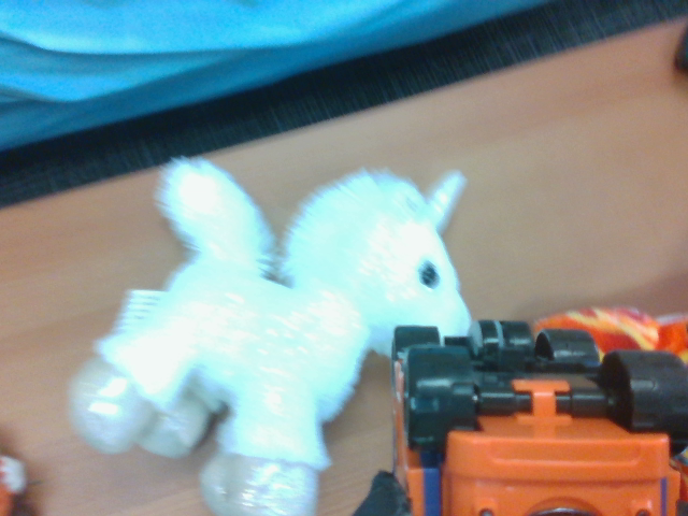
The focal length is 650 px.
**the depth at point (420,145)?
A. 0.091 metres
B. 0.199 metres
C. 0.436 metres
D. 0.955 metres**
C

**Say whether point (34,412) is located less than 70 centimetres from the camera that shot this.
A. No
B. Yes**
B

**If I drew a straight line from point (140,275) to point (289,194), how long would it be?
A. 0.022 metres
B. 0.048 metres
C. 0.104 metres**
C

